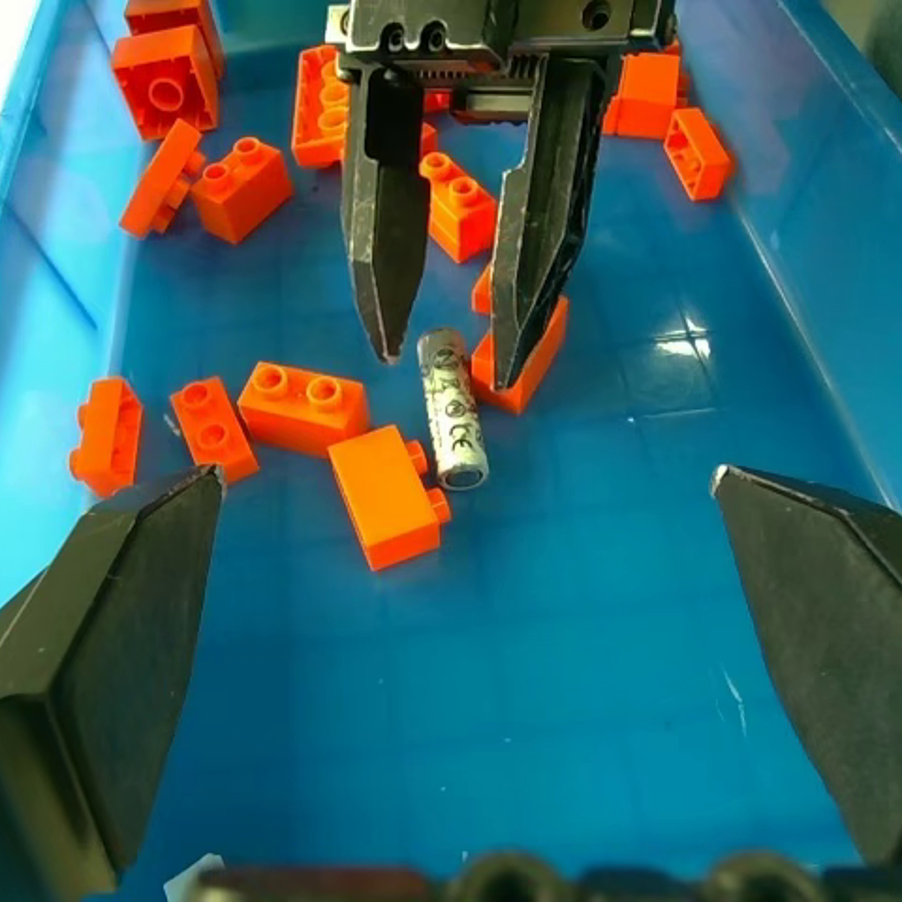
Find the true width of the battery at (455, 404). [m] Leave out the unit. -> 0.014
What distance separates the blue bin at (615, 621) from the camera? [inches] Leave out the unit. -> 7.1
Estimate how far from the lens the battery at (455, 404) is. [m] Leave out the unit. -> 0.197
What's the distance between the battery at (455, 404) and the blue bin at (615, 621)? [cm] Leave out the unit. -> 6.8
